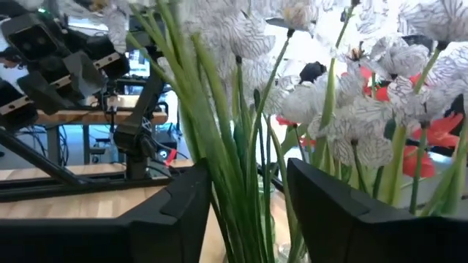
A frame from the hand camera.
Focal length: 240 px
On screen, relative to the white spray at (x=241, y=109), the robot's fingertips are lower.
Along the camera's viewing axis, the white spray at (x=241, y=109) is 0.11 m out.
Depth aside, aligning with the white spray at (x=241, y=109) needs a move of 0.01 m to the left and 0.03 m up.
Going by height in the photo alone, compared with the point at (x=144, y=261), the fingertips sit higher.
